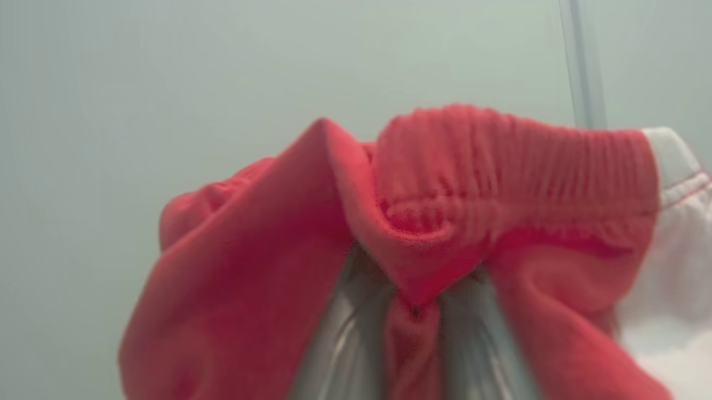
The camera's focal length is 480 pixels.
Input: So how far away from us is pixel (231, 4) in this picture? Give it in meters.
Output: 0.609
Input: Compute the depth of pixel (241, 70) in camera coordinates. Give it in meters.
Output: 0.616
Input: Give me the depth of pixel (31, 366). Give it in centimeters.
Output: 56.4
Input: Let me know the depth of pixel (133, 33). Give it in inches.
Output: 22.8
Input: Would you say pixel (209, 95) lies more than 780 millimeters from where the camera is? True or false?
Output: false
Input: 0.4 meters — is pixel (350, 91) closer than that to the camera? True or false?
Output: false
